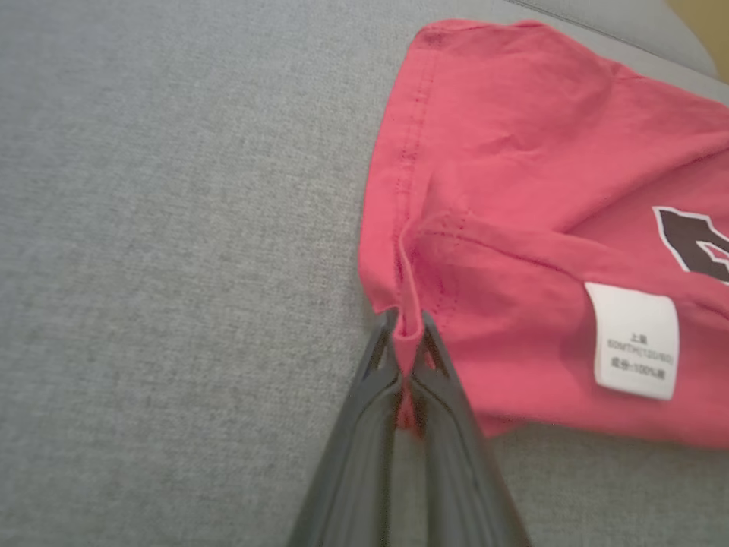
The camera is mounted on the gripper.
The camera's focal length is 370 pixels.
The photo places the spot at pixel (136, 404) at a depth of 101 mm.
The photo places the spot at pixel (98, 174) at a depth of 129 mm.
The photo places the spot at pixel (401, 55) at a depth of 197 mm.
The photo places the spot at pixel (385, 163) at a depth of 141 mm.
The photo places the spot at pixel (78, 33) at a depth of 170 mm.
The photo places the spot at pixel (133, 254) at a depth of 117 mm.
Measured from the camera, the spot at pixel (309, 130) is 152 mm away.
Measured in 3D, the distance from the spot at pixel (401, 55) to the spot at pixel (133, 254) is 166 mm.
